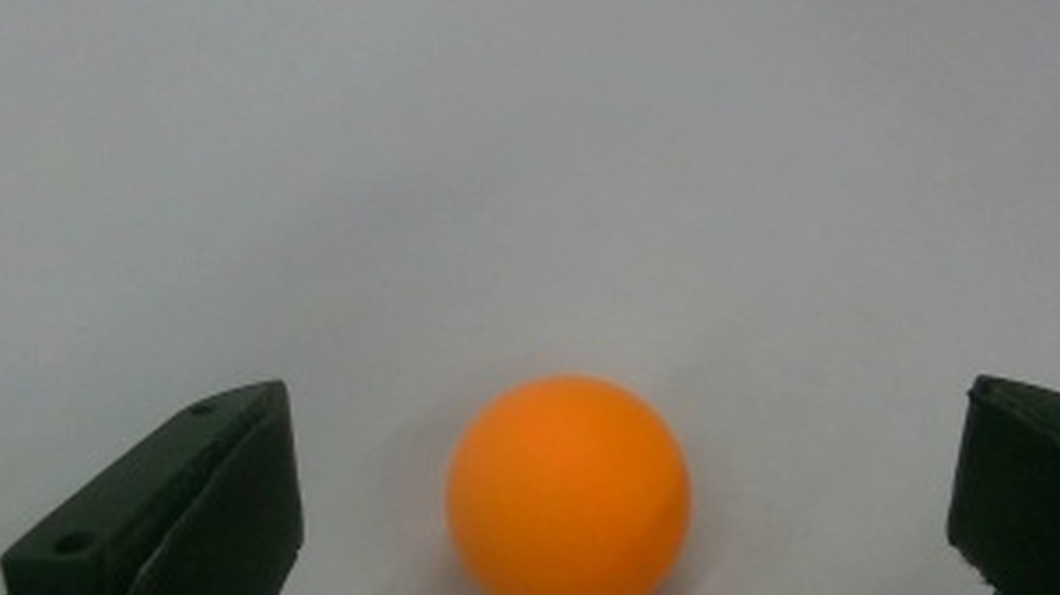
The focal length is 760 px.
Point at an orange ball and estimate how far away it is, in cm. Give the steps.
Location: (568, 481)
Opposite edges: (449, 502), (687, 502)
Size in the image = 687 − 449 = 238 px
Physical size ≈ 3.7 cm
Distance = focal length × physical size ÷ size in the image = 760 × 3.7 ÷ 238 = 11.8 cm
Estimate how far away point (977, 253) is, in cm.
19.4
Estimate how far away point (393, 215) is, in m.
0.18
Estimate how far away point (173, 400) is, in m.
0.15
